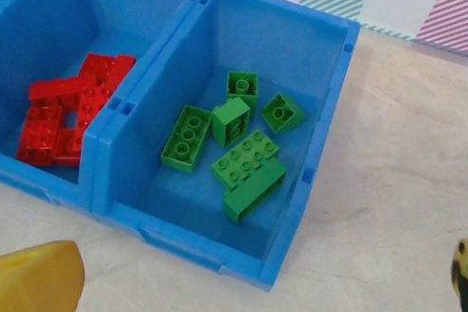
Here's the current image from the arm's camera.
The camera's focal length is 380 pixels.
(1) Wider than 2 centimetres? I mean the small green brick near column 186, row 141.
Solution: yes
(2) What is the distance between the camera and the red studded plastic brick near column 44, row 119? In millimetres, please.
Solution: 366 millimetres
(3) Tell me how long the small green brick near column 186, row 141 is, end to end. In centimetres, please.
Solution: 6.6 centimetres
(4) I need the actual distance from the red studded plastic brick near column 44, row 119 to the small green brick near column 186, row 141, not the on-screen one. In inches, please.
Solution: 5.6 inches
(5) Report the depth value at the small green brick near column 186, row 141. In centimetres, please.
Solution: 36.8 centimetres
